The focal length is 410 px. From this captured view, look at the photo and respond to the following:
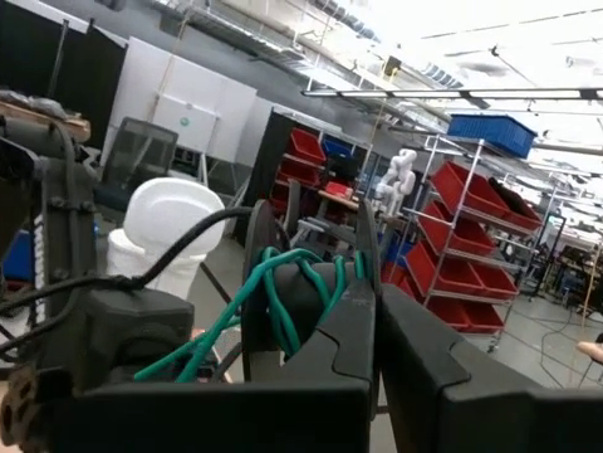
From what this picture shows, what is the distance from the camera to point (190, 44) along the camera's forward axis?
195.23 inches

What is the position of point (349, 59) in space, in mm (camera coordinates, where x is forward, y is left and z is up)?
(5070, -620, 2096)

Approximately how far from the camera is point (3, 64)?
343.6 cm

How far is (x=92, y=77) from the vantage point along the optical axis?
143.78 inches

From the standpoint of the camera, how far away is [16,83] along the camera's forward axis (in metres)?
3.483

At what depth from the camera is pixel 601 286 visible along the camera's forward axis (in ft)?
15.788

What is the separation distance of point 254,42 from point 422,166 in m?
2.875

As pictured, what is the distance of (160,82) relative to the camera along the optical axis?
432.9 centimetres

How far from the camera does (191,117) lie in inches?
180.83

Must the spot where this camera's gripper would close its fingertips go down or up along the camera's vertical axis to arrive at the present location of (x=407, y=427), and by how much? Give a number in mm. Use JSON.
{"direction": "down", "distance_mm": 18}

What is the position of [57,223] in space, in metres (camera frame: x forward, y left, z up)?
(0.347, 0.198, 0.002)

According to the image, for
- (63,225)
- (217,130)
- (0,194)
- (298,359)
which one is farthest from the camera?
(217,130)

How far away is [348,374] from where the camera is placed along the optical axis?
0.060 meters

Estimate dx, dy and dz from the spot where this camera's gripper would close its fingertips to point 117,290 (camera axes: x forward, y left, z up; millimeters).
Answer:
(184, 147, -25)

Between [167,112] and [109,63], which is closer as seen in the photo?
[109,63]

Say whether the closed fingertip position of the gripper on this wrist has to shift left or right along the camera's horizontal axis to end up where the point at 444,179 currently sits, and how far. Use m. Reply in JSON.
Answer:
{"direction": "right", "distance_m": 1.090}

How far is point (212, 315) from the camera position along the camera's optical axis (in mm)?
2893

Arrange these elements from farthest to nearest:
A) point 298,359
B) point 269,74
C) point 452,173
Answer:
point 269,74
point 452,173
point 298,359

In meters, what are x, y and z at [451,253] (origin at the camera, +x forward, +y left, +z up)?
(2.947, -1.128, -0.203)

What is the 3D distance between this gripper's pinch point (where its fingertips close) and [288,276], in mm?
28

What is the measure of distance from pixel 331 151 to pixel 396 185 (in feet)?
5.920

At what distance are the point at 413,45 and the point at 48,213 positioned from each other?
16.733 ft

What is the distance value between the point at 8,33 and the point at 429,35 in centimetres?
389.1

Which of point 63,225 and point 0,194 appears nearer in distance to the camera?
point 63,225

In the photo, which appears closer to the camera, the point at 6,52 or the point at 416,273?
the point at 416,273

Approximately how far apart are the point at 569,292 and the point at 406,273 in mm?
3240

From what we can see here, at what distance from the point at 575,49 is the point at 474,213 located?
212.9 cm
